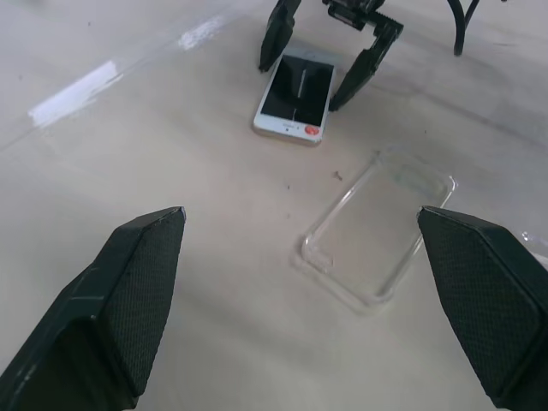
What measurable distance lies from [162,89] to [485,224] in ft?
0.877

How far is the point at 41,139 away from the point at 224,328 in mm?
192

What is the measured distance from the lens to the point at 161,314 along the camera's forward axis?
0.264ft

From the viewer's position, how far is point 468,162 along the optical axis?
263 mm

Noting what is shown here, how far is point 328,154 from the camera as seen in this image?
0.257 m

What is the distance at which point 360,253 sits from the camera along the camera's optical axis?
8.26 inches

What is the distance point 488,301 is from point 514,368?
0.012 meters

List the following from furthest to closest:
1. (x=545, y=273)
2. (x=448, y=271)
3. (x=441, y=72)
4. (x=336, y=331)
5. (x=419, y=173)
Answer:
1. (x=441, y=72)
2. (x=419, y=173)
3. (x=336, y=331)
4. (x=448, y=271)
5. (x=545, y=273)

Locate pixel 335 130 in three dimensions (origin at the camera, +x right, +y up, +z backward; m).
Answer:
(0.049, 0.061, -0.272)

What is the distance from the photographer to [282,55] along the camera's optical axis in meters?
0.312

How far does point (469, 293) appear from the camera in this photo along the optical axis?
0.245 ft

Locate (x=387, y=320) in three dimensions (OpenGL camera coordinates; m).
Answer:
(0.063, -0.063, -0.185)

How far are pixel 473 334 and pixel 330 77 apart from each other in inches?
10.56

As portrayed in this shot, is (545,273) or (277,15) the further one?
(277,15)

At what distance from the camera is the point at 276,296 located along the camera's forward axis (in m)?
0.189

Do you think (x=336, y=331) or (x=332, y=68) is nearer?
(x=336, y=331)

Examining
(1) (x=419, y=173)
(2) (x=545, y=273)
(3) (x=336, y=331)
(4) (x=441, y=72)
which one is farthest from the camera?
(4) (x=441, y=72)

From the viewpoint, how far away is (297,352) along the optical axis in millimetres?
173

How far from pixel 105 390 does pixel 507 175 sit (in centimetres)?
29.3

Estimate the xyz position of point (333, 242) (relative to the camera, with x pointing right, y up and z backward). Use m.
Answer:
(0.037, -0.023, -0.213)

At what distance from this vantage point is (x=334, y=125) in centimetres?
27.5

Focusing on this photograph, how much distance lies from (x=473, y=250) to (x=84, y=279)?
0.080 m
